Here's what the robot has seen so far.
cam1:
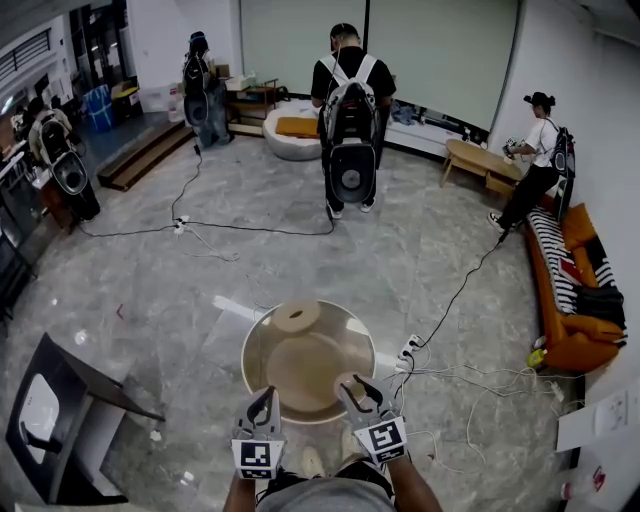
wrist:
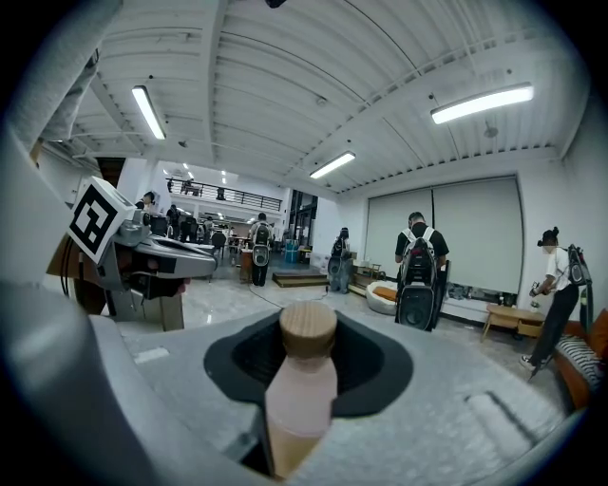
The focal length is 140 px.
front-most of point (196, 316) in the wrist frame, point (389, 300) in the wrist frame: Point (196, 316) in the wrist frame
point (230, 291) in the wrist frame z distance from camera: 8.4 ft
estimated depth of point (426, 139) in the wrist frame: 5.4 ft
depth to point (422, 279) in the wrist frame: 3.5 ft
